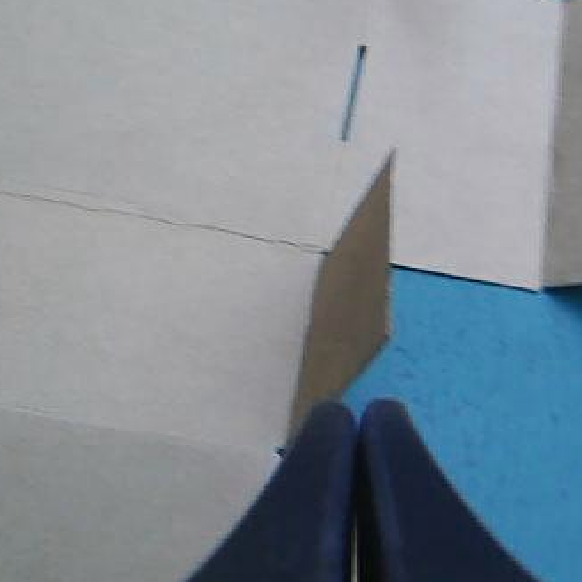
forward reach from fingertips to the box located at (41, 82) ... 31.8 cm
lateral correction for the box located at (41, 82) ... Left
